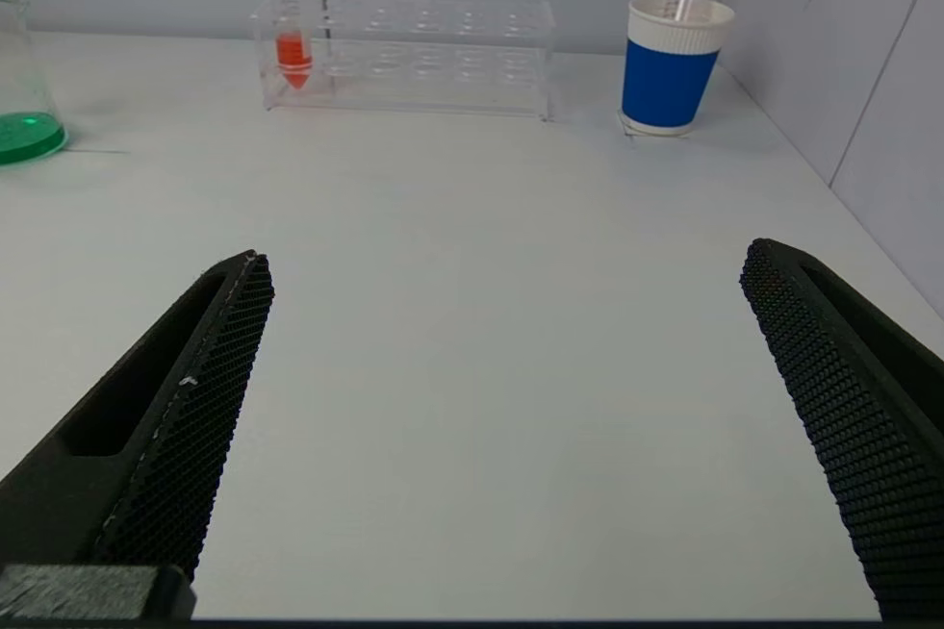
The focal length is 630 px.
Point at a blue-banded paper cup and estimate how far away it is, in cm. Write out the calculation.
Pixel: (674, 45)
Endpoints: (671, 135), (680, 21)
Span in pixels = sqrt((680 - 671)^2 + (135 - 21)^2) = 114 px
Actual span ≈ 8.9 cm
Distance from the camera = focal length * actual span / span in pixels = 630 * 8.9 / 114 = 49.2 cm
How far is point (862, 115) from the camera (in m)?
0.414
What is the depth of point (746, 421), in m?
0.276
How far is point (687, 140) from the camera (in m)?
0.497
